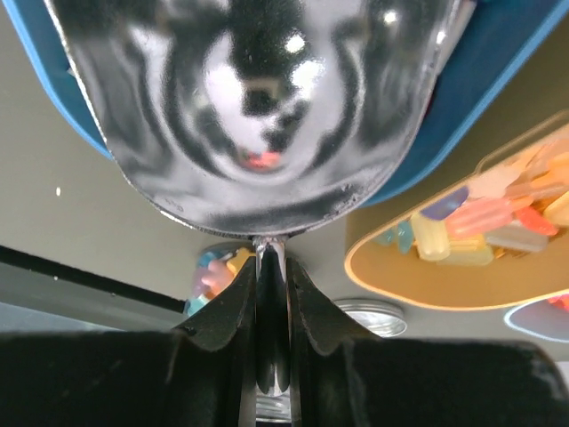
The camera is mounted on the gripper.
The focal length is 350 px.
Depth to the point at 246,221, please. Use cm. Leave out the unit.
9.9

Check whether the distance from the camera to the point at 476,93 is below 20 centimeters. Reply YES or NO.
YES.

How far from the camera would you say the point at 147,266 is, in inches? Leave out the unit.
11.1

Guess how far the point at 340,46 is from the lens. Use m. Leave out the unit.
0.077

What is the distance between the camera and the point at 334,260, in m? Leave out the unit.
0.244

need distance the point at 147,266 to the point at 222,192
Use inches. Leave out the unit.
8.5

